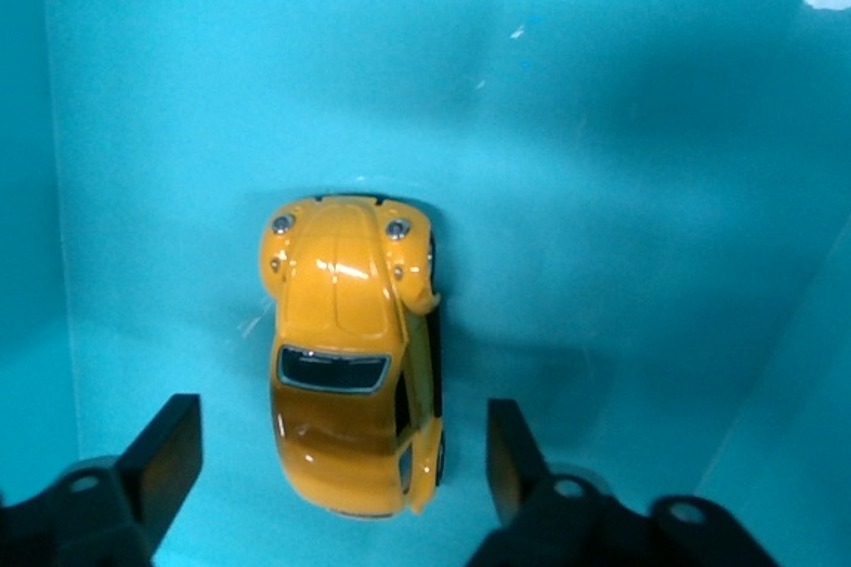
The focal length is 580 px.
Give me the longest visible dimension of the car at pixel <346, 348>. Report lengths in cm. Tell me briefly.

8.7 cm, roughly.

